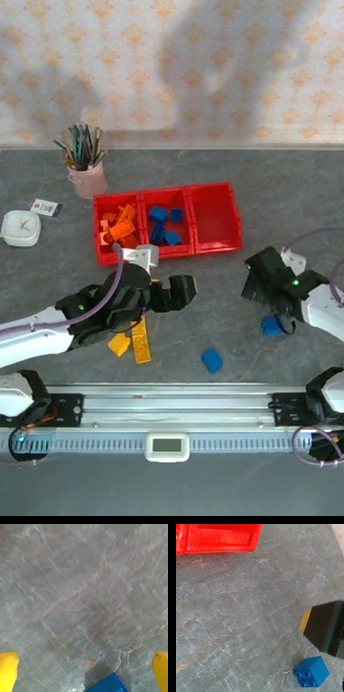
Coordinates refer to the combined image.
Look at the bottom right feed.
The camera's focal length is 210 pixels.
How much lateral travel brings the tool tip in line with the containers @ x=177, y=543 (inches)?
Estimate: 2.8 in to the left.
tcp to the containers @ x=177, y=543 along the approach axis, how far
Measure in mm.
The containers @ x=177, y=543 is 162 mm ahead.
